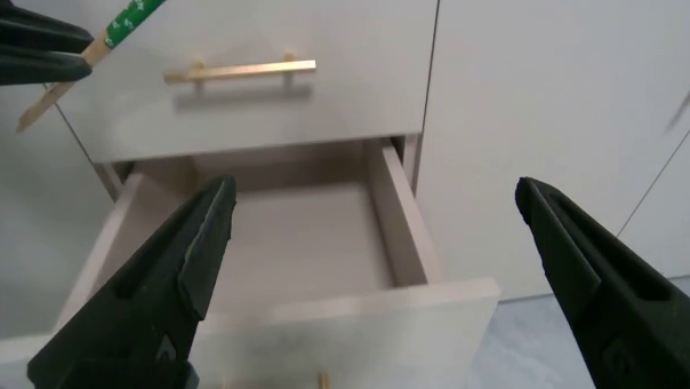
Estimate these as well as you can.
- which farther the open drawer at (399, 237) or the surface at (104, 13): The open drawer at (399, 237).
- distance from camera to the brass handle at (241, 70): 34.9 centimeters.
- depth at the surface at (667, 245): 71.6 centimeters.
